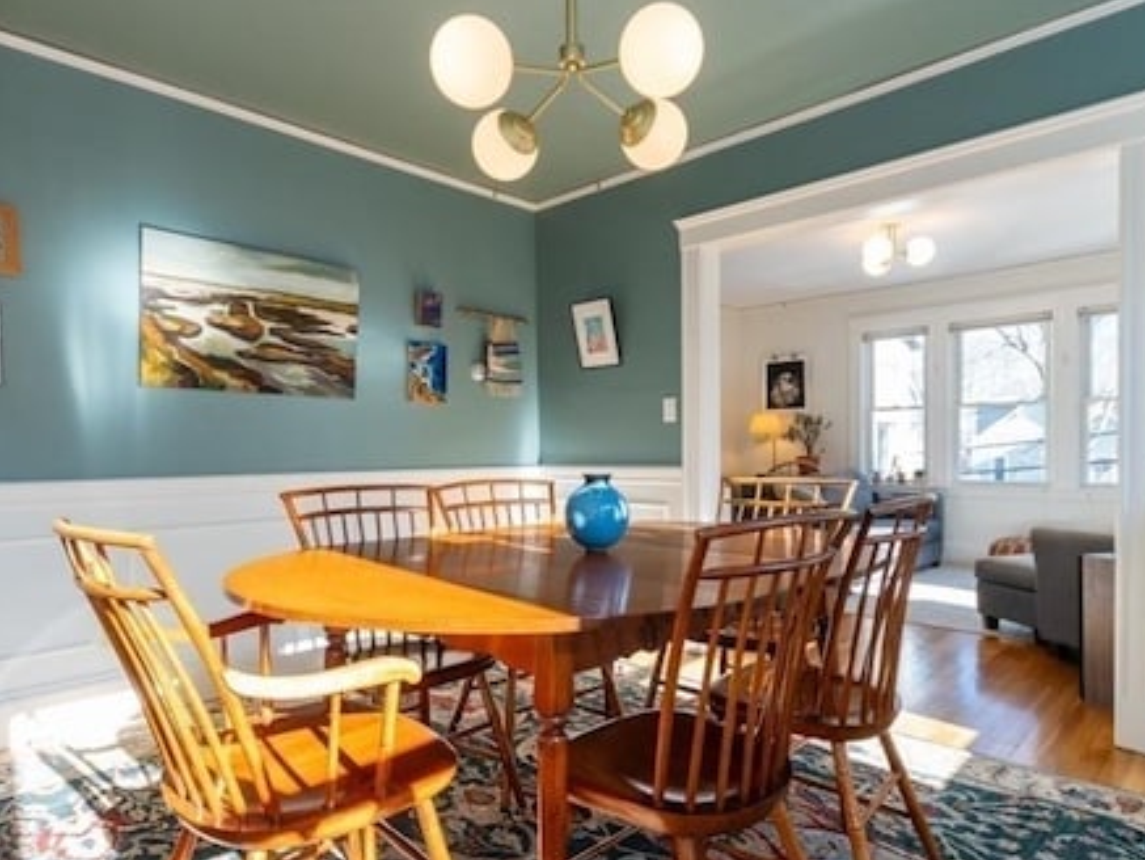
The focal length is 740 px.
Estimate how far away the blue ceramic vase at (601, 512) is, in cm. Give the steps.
Endpoints: (597, 473), (597, 551)
Real span ≈ 20.2 cm
Span in pixels = 551 − 473 = 78 px
Distance from the camera = focal length × real span ÷ span in pixels = 740 × 20.2 ÷ 78 = 191.6 cm
